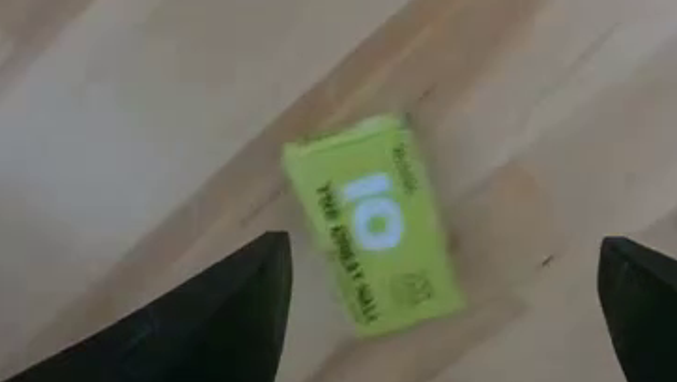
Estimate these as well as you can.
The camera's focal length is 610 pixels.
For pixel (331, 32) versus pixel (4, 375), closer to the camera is pixel (331, 32).
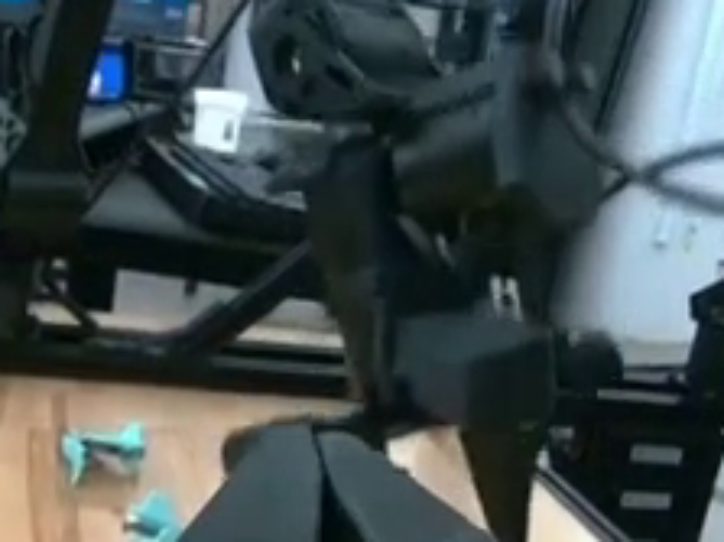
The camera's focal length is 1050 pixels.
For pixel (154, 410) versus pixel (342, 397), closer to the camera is pixel (154, 410).
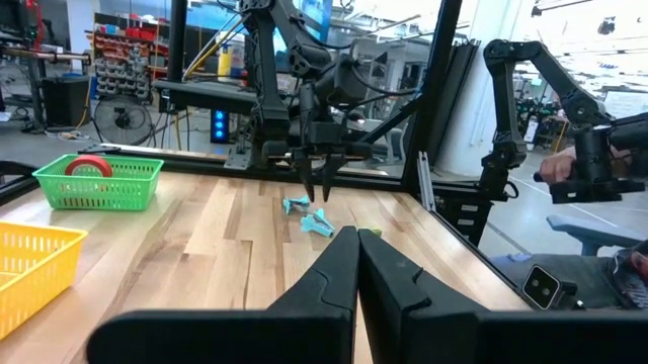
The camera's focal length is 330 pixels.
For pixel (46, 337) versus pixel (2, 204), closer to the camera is pixel (46, 337).
